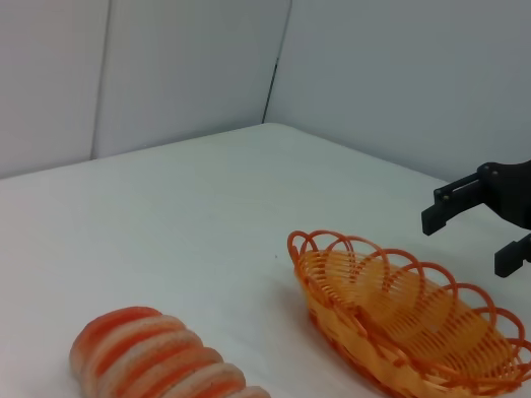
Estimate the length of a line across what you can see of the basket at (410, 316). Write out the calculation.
Actual size ≈ 14.8 cm
Edge pixels: (293, 264), (518, 387)
Size in the image = √((518 − 293)² + (387 − 264)²) = 256 px
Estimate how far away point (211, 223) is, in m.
0.515
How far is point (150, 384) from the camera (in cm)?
26.5
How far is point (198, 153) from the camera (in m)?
0.678
